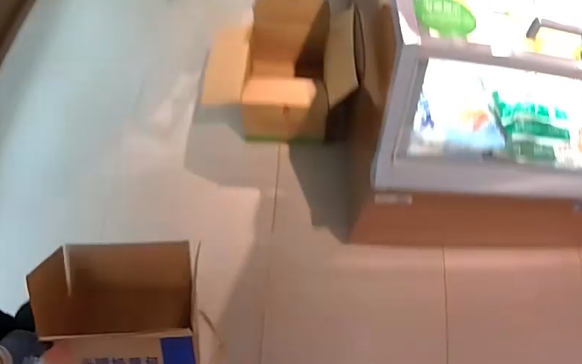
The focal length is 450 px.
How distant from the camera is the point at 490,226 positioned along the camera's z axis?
1273 millimetres

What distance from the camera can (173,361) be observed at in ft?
3.180

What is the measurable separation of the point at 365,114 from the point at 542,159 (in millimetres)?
579

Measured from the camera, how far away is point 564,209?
124.3 cm

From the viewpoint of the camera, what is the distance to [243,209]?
1.529 metres

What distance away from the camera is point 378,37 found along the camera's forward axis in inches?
57.91

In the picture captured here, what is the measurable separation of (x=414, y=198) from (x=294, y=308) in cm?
53.0

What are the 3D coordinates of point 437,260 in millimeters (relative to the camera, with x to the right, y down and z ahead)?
(490, 267, 1448)

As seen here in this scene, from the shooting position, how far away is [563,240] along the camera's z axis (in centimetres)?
139.3

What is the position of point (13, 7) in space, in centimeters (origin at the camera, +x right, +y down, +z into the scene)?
(-143.0, -88.7, 188.1)

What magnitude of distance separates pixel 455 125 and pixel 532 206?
17.66 inches

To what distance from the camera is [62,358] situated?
0.915 m

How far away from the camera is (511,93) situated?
1.037 meters

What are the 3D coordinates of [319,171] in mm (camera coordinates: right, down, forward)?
(95, -34, 1535)

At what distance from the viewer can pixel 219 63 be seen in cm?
154.6
